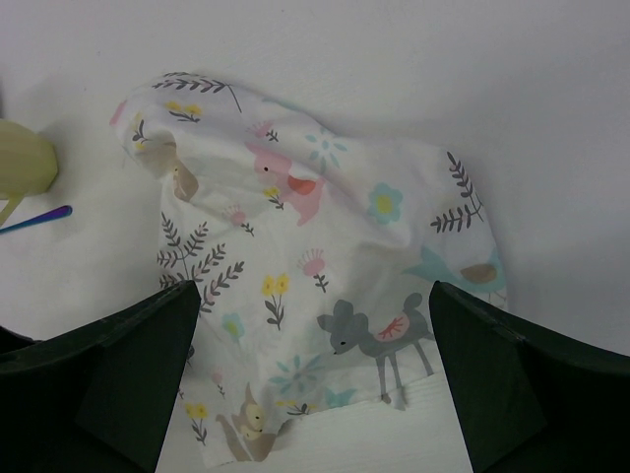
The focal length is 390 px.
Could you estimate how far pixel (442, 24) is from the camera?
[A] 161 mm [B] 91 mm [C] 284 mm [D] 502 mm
C

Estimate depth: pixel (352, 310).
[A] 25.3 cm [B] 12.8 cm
A

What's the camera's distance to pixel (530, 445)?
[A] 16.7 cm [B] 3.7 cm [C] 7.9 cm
C

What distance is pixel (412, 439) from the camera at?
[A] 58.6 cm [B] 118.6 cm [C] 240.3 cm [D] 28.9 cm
D

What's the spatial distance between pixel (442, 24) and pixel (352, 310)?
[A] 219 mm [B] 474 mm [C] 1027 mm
A

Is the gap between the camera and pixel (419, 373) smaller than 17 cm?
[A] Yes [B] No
B

